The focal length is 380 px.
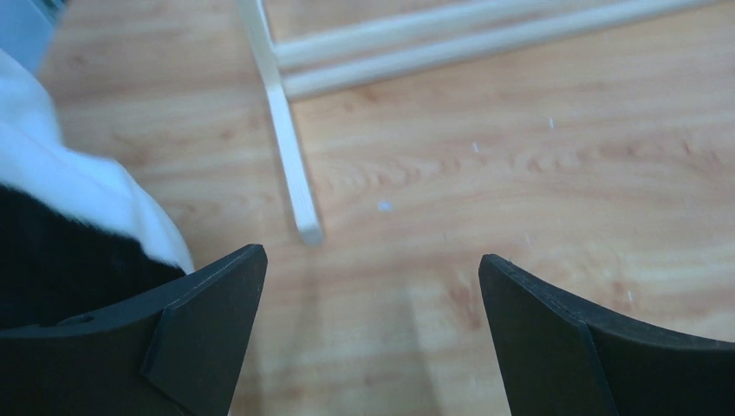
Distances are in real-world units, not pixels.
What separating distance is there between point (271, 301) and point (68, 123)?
0.782 feet

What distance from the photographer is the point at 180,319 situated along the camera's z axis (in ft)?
0.282

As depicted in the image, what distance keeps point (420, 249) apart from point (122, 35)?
14.03 inches

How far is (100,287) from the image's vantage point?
11.2 centimetres

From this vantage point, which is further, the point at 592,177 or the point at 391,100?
the point at 391,100

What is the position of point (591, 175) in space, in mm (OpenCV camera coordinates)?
(150, -25, 257)

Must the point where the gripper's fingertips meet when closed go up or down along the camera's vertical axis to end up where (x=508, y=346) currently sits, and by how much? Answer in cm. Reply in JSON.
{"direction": "down", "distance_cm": 2.4}

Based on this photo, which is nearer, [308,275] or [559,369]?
[559,369]

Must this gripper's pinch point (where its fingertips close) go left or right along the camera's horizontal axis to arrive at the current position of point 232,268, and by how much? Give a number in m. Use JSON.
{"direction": "left", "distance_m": 0.044}

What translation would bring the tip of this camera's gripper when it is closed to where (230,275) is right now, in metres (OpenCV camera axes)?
(-0.043, 0.001, -0.035)

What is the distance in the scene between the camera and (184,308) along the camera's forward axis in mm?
88

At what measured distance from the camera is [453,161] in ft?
0.876

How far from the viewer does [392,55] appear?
11.89 inches

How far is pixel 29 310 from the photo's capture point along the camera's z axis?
88 millimetres

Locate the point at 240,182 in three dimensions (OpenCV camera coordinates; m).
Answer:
(-0.094, -0.021, 0.263)

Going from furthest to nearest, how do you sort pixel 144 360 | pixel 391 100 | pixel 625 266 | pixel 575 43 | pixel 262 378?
pixel 575 43, pixel 391 100, pixel 625 266, pixel 262 378, pixel 144 360

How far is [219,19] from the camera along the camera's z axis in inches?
14.35

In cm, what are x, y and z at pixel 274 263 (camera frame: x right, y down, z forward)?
(-6.2, 3.2, 23.1)

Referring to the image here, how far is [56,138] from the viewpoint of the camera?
7.34 inches

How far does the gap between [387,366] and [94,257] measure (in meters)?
0.143

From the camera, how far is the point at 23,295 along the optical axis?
87 mm

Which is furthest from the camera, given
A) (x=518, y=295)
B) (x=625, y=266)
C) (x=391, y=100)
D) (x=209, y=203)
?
(x=391, y=100)

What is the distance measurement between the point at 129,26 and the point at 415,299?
0.383m

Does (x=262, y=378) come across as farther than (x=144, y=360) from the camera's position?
Yes

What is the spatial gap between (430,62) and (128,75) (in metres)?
0.264

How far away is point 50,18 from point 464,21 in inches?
17.23

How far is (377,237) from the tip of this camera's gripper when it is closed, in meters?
0.088
